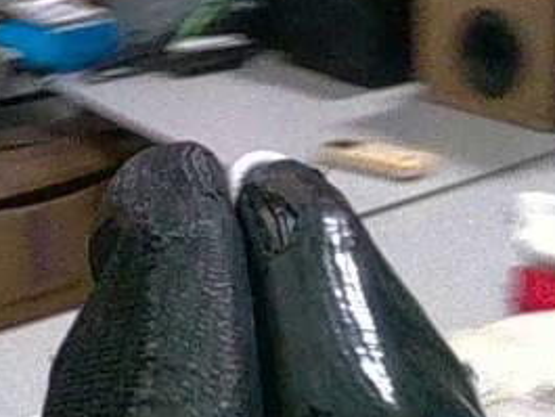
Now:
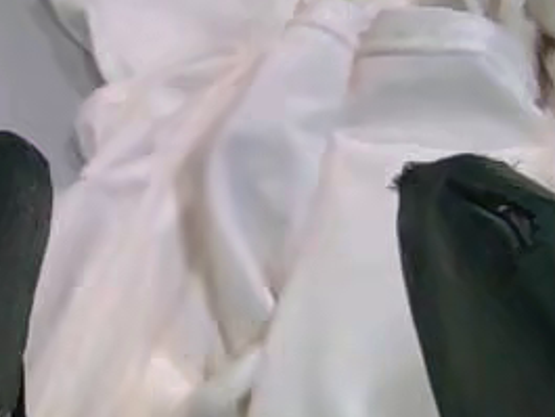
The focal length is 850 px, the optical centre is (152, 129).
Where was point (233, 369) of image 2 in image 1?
out of view
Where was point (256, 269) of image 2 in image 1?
out of view
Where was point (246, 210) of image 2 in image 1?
out of view
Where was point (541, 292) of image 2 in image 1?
on the gripper
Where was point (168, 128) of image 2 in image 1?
out of view
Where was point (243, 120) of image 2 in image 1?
out of view
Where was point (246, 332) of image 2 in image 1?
out of view
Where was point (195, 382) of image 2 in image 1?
out of view
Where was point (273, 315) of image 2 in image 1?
out of view
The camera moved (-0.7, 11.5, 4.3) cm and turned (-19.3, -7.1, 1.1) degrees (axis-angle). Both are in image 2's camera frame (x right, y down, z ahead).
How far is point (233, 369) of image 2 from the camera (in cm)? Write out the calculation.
Same point in image 1: out of view, so can't triangulate
Depth ≈ 22.2 cm
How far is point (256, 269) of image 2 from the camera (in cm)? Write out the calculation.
Same point in image 1: out of view, so can't triangulate
Depth ≈ 23.9 cm
